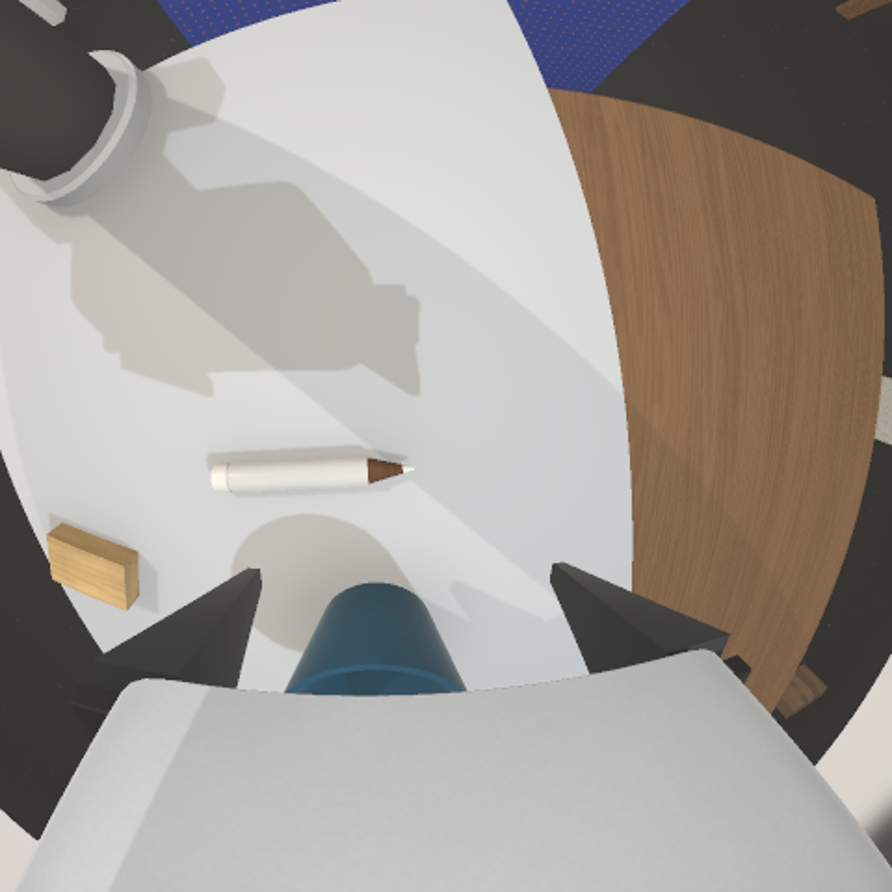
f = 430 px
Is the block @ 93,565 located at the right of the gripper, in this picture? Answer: No.
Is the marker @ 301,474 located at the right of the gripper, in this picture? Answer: No.
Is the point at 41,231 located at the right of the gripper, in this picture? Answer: No.
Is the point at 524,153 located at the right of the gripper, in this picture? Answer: Yes.
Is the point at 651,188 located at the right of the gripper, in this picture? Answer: Yes.
